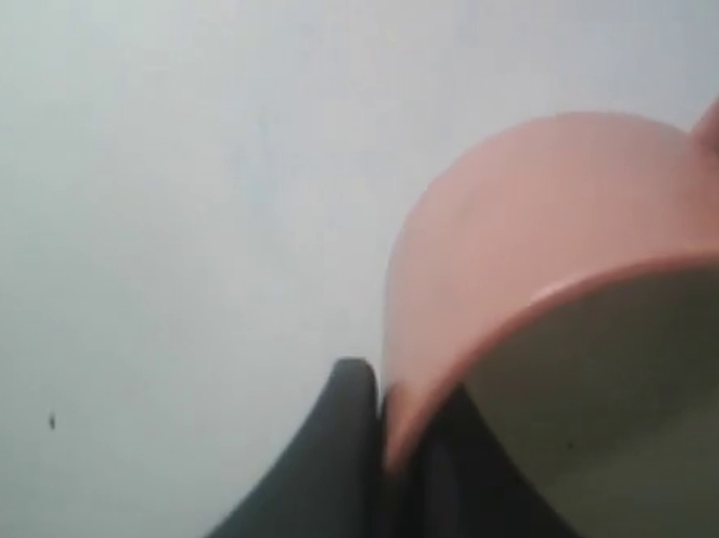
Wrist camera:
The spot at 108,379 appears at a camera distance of 28 centimetres.
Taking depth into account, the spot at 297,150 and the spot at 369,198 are 3 centimetres apart.
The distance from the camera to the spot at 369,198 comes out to 26 centimetres.
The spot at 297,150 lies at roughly 27 centimetres from the camera.
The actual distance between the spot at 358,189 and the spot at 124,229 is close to 8 centimetres.
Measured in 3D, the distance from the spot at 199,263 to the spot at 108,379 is 5 centimetres.
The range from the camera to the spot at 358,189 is 26 centimetres.
